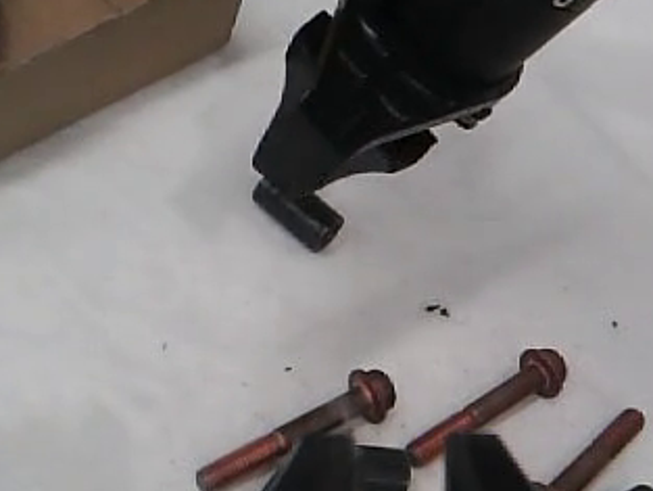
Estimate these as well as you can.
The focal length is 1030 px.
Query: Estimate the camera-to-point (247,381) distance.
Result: 36.2 cm.
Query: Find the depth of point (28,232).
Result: 37.3 cm.
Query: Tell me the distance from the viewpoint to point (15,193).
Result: 38.1 cm.
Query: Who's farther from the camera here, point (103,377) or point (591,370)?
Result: Point (591,370).
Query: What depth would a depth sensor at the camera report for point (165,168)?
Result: 40.7 cm.
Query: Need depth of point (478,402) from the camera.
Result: 37.3 cm.
